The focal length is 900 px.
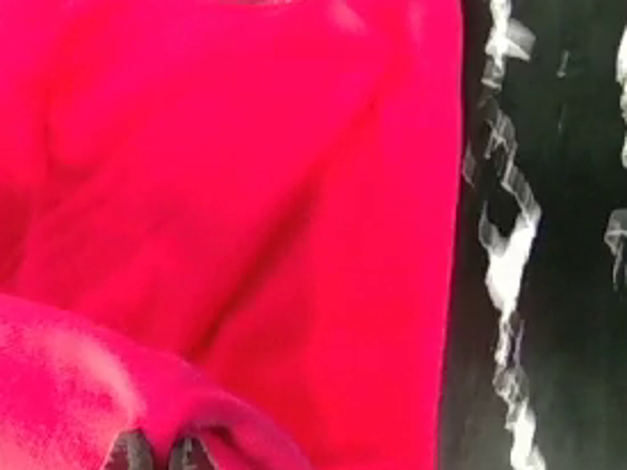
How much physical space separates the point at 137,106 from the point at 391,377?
0.452ft

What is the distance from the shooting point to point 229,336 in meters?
0.322

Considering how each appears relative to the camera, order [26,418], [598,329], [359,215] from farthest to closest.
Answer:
[359,215] → [598,329] → [26,418]

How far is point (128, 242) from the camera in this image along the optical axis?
1.104 ft

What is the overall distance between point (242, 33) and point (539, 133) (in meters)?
0.107

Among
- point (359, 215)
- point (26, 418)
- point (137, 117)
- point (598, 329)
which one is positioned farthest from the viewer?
point (137, 117)

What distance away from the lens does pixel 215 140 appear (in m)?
0.326

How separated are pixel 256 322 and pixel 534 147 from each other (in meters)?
0.107

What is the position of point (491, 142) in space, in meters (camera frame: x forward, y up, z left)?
(0.301, 0.028, -0.055)

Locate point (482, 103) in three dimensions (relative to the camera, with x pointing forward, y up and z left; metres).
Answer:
(0.301, 0.041, -0.052)

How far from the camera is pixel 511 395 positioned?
0.297m

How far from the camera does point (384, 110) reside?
306 mm

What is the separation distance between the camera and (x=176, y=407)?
0.147 meters

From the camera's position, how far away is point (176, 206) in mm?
330

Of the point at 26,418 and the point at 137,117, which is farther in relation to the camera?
the point at 137,117

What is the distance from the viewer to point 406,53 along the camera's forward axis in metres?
0.304

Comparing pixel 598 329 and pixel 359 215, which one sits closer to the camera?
pixel 598 329

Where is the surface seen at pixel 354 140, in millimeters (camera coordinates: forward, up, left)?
(310, 31, -13)

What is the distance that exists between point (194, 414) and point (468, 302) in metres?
0.171

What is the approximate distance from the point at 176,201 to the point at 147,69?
2.01 inches

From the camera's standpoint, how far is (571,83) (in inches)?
11.49

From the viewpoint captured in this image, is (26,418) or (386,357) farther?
(386,357)

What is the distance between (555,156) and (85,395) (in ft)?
0.617
